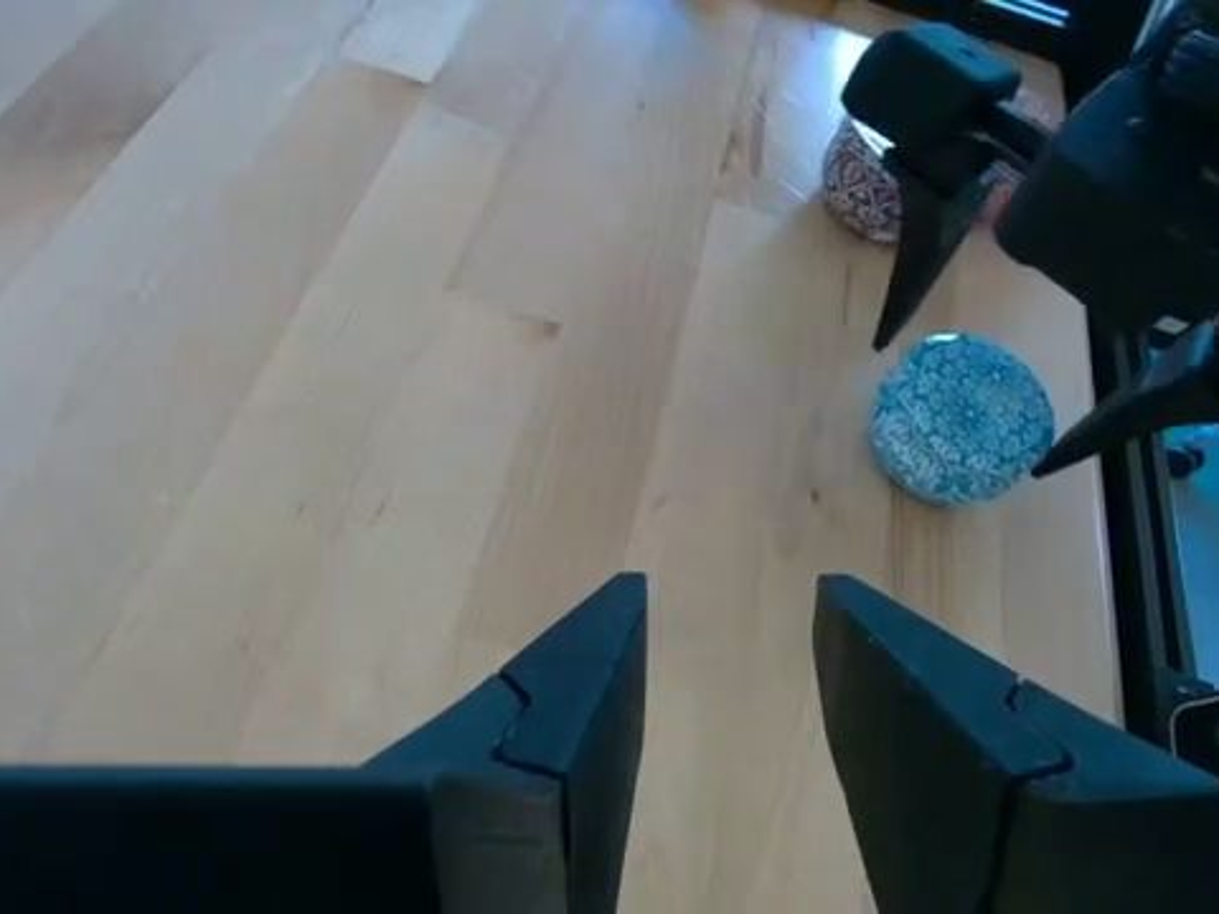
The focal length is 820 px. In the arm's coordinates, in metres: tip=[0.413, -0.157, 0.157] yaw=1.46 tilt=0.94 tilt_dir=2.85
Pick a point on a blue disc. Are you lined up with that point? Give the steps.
Blue disc: at (963, 427)
Going straight down, the gripper lands at: (563, 815)
Error right in the image: about 0.130 m
Error up in the image: about 0.127 m
Image right, in the arm's axes = (cos(yaw), sin(yaw)) = (cos(1.46), sin(1.46)) = (0.111, 0.994)
Image up, in the arm's axes = (-sin(yaw), cos(yaw)) = (-0.994, 0.111)
Move = error right * image right + error up * image up = 0.130 * (0.111, 0.994) + 0.127 * (-0.994, 0.111) = (-0.112, 0.143) m
Target = tip + move = (0.413, -0.157) + (-0.112, 0.143) = (0.301, -0.014) m
Distance to move = sqrt((-0.112)^2 + 0.143^2) = 0.182 m
Lined up (within 0.02 m)? 0.182 >= 0.02, so no
